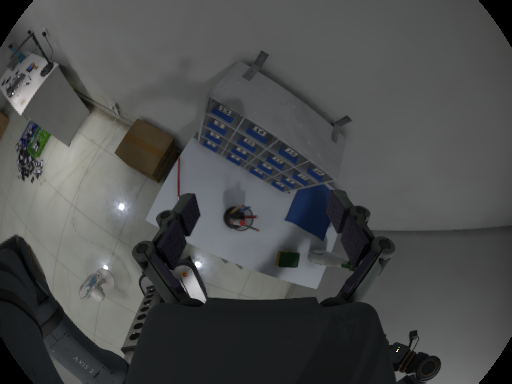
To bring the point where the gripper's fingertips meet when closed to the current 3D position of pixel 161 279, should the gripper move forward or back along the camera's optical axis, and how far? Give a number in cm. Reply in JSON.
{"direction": "back", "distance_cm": 7.3}

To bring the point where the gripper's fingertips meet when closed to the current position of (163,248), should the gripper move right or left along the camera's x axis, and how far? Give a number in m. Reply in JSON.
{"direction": "left", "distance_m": 0.057}

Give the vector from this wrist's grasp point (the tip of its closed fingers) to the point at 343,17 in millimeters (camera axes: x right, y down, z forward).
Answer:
(166, -351, 54)

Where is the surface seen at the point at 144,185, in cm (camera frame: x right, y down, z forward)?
(-93.1, -5.4, 127.7)

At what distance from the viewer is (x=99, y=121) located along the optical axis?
1.13 metres

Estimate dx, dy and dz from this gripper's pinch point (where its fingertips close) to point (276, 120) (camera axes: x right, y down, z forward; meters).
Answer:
(0.044, -0.182, 0.263)

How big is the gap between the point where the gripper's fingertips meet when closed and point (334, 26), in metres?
0.39

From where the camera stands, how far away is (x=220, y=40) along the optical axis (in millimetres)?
354

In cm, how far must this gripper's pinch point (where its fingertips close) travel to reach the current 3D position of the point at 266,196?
56.2

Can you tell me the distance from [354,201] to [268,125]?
0.76m

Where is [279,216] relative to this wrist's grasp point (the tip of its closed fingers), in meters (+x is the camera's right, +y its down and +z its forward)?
(0.090, 0.091, 0.572)

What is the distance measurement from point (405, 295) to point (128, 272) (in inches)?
80.19

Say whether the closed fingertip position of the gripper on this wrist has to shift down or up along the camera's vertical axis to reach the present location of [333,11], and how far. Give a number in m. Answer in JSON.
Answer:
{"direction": "up", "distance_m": 0.361}

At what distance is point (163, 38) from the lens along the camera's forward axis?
370 mm

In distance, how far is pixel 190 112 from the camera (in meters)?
0.77

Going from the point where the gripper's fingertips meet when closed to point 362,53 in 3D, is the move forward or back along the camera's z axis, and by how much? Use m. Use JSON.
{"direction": "forward", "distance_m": 0.109}

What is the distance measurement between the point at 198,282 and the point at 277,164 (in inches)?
42.13

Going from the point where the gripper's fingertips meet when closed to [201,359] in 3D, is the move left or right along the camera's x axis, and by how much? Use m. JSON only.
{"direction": "left", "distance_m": 0.019}

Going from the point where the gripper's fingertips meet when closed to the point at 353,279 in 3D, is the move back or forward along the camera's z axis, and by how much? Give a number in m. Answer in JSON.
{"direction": "back", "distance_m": 0.078}

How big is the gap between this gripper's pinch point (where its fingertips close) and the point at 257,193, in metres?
0.55
